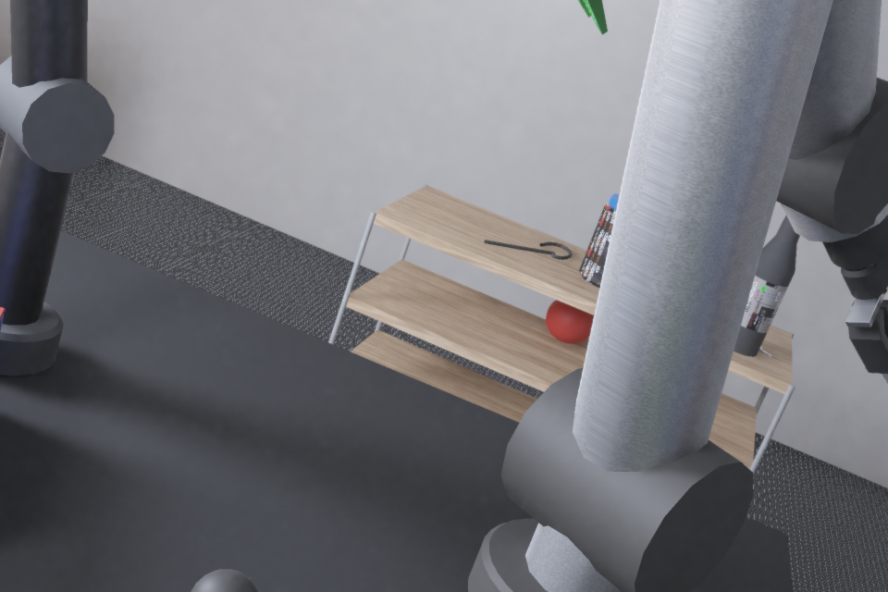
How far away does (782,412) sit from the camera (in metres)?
1.673

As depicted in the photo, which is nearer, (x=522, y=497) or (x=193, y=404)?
(x=522, y=497)

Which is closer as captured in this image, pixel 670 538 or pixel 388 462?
pixel 670 538

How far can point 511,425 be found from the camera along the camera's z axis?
1049 mm

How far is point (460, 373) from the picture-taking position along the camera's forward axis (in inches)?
81.20

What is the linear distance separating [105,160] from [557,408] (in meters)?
3.462

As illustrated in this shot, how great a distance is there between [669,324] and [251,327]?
0.511 m

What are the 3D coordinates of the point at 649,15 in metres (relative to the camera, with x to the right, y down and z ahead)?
(0.592, -0.808, 3.383)

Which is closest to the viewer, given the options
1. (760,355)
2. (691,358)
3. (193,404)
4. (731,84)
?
(731,84)

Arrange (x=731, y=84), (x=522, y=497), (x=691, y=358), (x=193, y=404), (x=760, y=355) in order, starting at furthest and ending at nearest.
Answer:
1. (x=760, y=355)
2. (x=193, y=404)
3. (x=522, y=497)
4. (x=691, y=358)
5. (x=731, y=84)

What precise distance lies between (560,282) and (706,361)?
1.097 meters

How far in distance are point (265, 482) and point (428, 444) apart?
0.178 m

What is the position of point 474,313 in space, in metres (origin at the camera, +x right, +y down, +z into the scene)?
(0.050, 0.028, 1.941)

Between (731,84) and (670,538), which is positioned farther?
(670,538)

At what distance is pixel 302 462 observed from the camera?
2.844 ft

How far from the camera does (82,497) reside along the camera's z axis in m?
0.735

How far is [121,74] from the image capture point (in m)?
3.885

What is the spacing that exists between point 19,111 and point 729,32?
46.2 cm

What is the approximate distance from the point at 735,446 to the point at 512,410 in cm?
39.0

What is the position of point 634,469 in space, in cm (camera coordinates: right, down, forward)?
(11.2, 10.3, 69.6)

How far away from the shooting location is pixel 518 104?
3548mm

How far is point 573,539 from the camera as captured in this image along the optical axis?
0.726m

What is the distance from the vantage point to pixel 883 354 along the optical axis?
0.923m
